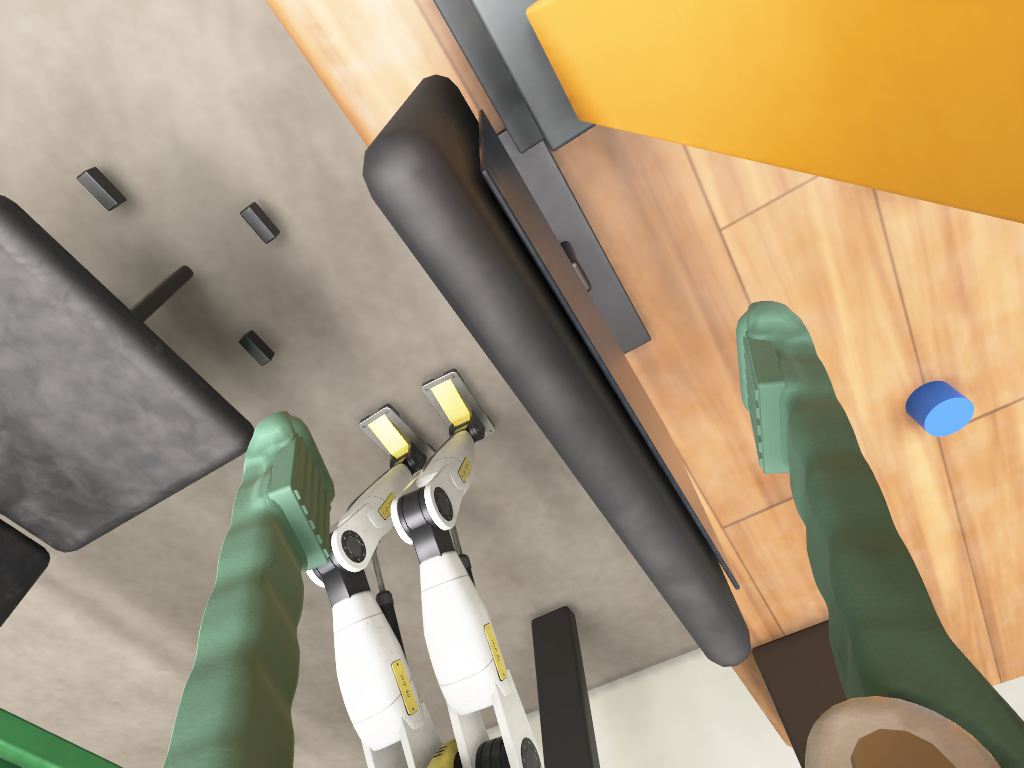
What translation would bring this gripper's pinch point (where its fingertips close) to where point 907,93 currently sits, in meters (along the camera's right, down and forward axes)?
(0.049, -0.044, -0.099)

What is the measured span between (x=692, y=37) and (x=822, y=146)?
0.127ft

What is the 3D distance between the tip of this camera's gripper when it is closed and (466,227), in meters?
0.065

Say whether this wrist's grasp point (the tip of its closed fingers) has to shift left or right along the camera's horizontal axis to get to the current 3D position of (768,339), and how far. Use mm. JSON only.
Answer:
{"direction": "right", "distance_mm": 61}

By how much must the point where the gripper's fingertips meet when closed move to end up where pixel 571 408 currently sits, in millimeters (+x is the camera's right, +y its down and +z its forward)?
(21, 4, 61)

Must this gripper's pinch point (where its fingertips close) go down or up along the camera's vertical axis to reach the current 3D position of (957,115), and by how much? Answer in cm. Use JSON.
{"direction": "up", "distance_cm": 3.9}

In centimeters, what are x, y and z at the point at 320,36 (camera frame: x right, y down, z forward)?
(-13.0, -23.7, 40.4)

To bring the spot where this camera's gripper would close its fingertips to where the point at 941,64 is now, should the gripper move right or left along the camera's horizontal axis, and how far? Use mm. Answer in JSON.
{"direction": "right", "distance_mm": 48}

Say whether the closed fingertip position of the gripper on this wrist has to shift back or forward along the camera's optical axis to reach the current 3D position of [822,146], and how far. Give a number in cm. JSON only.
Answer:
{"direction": "back", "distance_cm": 7.5}

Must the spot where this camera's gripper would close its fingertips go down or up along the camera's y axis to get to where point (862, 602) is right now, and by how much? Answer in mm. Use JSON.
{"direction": "down", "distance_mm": 23}

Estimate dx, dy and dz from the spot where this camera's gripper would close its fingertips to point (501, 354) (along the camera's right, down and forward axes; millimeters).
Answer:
(-7, -17, 47)

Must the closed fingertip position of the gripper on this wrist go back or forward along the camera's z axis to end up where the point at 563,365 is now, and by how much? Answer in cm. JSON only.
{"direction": "forward", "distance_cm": 5.5}

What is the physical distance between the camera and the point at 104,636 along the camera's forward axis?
2013 millimetres

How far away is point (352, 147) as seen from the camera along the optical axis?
4.051ft

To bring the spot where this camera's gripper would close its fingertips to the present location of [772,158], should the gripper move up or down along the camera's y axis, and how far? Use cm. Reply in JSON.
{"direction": "up", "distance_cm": 5.2}

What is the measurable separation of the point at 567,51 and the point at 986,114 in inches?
6.37

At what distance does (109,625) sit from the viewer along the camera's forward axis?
1985 millimetres

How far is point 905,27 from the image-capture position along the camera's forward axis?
0.072 metres

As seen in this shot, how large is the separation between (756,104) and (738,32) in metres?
0.014

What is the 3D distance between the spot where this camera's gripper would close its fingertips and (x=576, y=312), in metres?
0.093
